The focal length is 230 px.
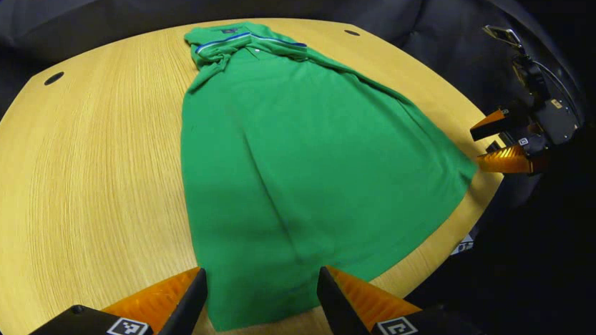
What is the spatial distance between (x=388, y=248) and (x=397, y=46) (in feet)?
3.16

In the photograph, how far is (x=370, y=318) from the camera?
7.7cm

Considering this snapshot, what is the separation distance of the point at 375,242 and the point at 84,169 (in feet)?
0.95

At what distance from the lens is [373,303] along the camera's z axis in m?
0.09

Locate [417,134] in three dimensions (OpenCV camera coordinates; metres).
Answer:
(0.164, -0.053, 0.279)

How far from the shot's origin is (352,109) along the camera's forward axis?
0.28 metres

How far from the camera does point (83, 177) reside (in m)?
0.15

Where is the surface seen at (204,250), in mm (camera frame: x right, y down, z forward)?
(-66, 67, 144)

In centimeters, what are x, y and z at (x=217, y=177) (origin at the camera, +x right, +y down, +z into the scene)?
(-6.7, 0.9, 18.2)

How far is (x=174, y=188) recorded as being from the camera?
0.557 feet

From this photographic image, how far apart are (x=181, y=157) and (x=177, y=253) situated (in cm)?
9.9

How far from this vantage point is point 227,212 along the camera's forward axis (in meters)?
0.17

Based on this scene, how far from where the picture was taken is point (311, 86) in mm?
294

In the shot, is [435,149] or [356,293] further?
[435,149]

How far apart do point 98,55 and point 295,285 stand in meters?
0.64

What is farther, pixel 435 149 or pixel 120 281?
pixel 435 149

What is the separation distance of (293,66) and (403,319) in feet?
1.17

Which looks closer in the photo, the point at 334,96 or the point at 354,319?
the point at 354,319

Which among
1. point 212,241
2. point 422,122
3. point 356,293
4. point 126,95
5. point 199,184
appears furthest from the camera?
point 422,122

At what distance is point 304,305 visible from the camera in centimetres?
13.4

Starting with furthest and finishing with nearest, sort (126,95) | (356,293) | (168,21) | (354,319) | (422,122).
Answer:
(168,21)
(422,122)
(126,95)
(356,293)
(354,319)

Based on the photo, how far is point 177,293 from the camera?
0.303 feet

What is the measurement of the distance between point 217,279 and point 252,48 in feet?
1.27
